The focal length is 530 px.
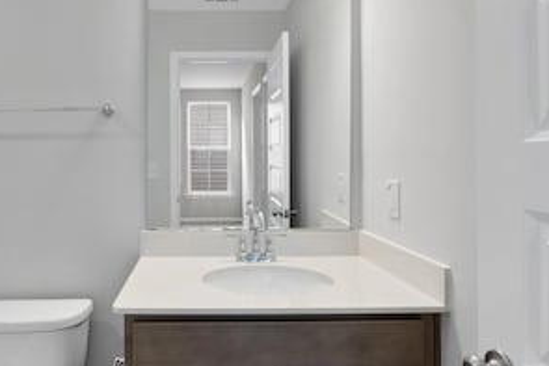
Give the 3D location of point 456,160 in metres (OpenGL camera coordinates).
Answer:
(0.45, 0.06, -1.43)

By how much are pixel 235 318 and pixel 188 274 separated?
0.41 m

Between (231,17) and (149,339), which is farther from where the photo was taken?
(231,17)

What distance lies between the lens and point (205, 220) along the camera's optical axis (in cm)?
210

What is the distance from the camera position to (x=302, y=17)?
2.09m

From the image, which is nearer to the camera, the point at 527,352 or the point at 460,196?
the point at 527,352

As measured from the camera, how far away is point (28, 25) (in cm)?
194

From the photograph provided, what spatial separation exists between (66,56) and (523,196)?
172 cm

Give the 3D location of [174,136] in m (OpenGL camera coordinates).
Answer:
(-0.41, 0.19, -2.05)

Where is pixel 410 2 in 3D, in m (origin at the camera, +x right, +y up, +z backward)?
(0.40, 0.55, -1.65)

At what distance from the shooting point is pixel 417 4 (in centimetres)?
161

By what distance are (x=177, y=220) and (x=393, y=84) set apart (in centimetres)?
94

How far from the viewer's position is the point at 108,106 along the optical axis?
6.49 feet

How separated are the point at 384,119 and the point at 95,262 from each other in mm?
1202

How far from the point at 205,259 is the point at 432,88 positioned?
104 cm

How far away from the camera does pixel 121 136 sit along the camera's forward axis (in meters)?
2.02

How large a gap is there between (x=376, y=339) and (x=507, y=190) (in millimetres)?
789

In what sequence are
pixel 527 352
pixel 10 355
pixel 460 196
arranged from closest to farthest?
pixel 527 352
pixel 460 196
pixel 10 355

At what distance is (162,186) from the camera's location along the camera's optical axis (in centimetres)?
206

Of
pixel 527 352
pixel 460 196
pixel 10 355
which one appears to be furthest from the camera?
pixel 10 355

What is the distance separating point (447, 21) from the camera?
144 centimetres

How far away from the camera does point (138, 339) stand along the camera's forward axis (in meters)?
1.43

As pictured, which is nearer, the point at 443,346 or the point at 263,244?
the point at 443,346
